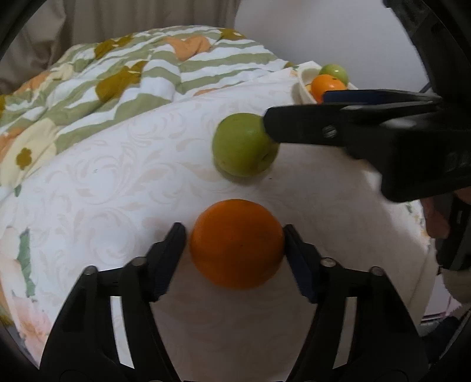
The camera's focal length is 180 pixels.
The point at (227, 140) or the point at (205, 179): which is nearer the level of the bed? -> the point at (205, 179)
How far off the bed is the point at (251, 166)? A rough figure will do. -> 3 centimeters
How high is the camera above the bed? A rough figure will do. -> 13 centimeters
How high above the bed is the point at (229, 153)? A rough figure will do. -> 3 centimeters
